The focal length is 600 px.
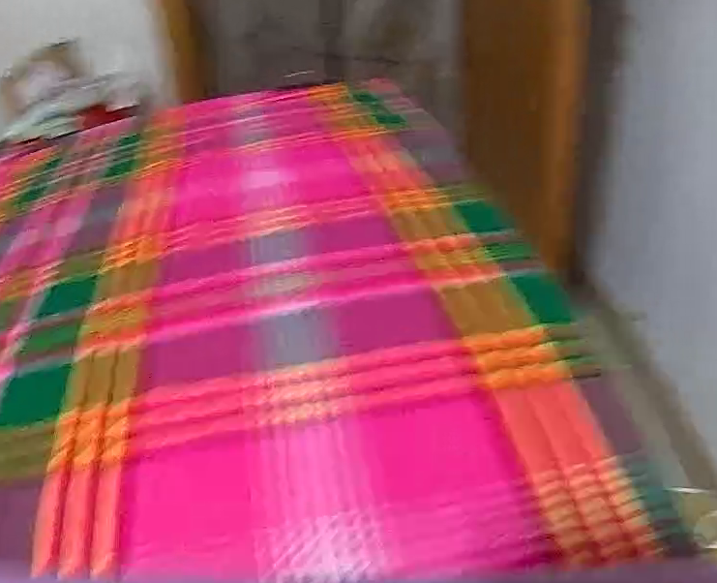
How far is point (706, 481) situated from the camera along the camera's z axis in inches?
35.00

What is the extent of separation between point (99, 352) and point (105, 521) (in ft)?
0.34

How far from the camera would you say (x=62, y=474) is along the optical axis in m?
0.20

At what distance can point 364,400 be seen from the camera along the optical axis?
215 millimetres

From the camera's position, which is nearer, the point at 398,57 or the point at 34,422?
the point at 34,422

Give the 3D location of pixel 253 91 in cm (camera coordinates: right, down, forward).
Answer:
(-32.7, -66.6, 184.5)

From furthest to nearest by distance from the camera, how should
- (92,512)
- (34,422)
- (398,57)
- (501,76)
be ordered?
(398,57) > (501,76) > (34,422) > (92,512)

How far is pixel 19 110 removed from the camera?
1.40 meters

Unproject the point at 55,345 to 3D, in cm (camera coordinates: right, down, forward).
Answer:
(-14.9, 1.8, 26.8)

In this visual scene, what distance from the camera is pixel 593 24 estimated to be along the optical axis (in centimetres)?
123.8

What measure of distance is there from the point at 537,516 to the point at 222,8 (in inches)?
73.37

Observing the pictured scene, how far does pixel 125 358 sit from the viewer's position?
0.25 m

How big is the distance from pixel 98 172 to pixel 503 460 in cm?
44.3

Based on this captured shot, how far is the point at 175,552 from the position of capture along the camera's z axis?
0.16 m

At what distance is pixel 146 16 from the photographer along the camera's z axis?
4.738ft

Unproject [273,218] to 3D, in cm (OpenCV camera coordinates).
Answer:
(-5.0, -4.5, 35.7)

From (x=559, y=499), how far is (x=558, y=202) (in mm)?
900

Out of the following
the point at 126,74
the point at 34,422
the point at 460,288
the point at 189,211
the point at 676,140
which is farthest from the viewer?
the point at 126,74

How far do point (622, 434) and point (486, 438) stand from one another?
2.00 inches

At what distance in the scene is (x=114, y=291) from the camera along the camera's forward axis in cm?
30.4

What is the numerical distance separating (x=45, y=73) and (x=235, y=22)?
0.60m

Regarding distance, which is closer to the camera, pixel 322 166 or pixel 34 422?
pixel 34 422

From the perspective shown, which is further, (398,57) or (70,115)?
(398,57)
